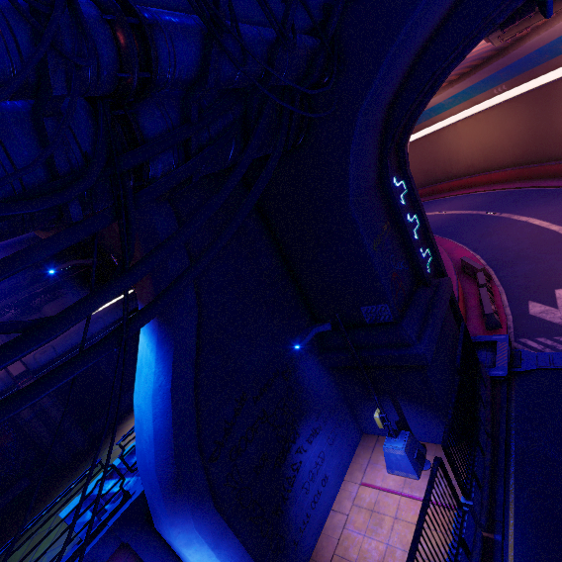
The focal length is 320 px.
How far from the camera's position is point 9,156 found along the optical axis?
3361mm

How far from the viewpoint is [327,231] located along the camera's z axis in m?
9.13

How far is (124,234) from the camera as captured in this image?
3606 mm

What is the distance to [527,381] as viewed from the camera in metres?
10.8

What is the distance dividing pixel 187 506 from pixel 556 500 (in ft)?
29.1

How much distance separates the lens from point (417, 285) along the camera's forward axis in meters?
10.9

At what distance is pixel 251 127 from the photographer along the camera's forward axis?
5.96m

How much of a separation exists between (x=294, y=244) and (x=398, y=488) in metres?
8.16

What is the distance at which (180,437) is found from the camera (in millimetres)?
6726

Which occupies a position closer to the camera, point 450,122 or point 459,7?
point 459,7

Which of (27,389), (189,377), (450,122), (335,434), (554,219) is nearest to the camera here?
(27,389)

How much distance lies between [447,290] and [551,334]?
529cm

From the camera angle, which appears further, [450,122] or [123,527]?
[450,122]

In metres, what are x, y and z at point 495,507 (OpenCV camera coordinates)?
(5.54, 5.83, 7.93)

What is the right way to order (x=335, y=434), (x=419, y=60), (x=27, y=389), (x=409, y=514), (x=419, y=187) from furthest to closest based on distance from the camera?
(x=419, y=187)
(x=335, y=434)
(x=409, y=514)
(x=419, y=60)
(x=27, y=389)

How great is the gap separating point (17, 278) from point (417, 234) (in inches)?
585

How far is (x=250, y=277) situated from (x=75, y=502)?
685 cm

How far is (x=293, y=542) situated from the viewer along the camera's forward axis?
28.6 feet

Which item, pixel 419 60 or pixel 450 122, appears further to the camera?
pixel 450 122

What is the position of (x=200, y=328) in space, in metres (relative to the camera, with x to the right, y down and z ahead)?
(-1.96, 1.18, 7.88)

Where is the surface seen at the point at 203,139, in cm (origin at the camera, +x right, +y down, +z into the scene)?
(-128, -236, 534)

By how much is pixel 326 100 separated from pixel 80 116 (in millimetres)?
5459

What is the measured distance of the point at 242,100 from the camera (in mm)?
6030
